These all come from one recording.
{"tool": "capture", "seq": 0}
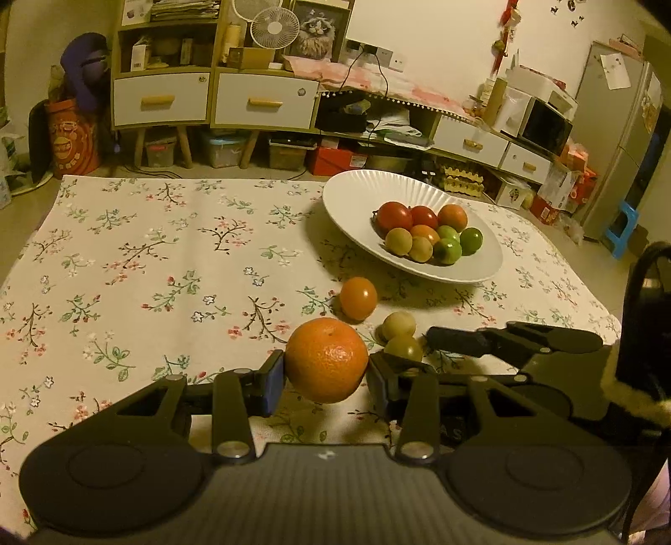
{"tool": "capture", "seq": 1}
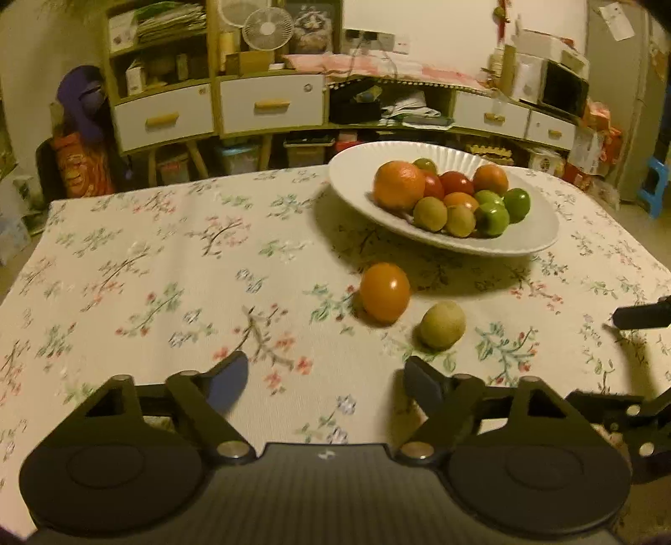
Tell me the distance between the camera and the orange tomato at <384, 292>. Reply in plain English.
The estimated depth of the orange tomato at <384, 292> from the camera is 17.1 centimetres.
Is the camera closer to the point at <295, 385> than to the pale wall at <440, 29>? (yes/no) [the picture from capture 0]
yes
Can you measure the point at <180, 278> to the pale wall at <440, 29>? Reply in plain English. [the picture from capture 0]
Measured in 3D, the distance from the point at <180, 278> to the pale wall at <440, 29> is 162.5 centimetres.
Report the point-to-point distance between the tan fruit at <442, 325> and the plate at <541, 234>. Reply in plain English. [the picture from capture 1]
Measured in 3D, the distance from the tan fruit at <442, 325> to the plate at <541, 234> is 13.1 centimetres.
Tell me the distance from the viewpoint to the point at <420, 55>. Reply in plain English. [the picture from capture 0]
The depth of the point at <420, 55> is 114.1 centimetres.
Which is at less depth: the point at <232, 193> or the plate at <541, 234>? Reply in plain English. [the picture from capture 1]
Looking at the point at <232, 193> and the plate at <541, 234>, what sits nearer the lens is the plate at <541, 234>.
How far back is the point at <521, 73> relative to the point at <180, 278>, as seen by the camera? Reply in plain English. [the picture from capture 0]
With the point at <180, 278> set to zero depth, the point at <521, 73> sits at 88.5 centimetres.
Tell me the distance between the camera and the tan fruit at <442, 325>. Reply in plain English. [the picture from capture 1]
The tan fruit at <442, 325> lies at roughly 15.7 centimetres from the camera.
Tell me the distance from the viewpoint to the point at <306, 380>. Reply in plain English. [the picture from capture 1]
Relative to the camera, the point at <306, 380> sits at a depth of 15.1 centimetres.
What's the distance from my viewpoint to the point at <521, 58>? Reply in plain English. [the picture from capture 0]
The distance between the lens and the point at <521, 58> is 116.2 centimetres.
